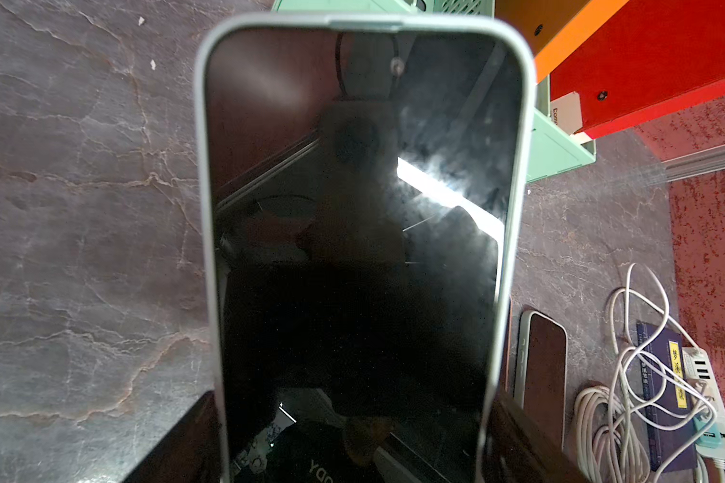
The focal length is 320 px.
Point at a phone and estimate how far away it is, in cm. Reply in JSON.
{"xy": [362, 118], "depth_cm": 7.0}
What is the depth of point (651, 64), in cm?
26.4
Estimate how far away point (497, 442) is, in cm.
8.0
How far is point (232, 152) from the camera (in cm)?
7.3
